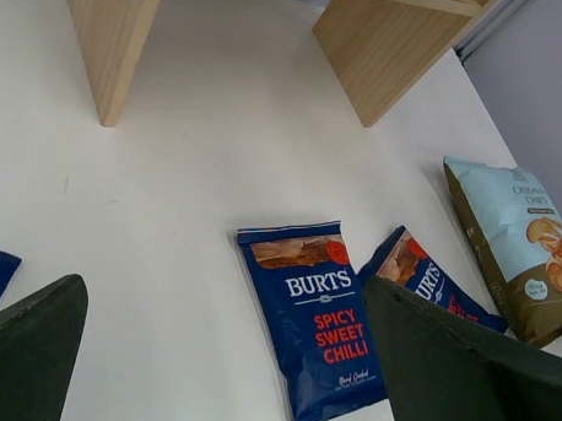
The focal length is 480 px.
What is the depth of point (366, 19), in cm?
68.7
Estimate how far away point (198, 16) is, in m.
0.656
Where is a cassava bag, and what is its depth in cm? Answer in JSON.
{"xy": [522, 242], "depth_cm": 60.8}
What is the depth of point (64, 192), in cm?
44.4
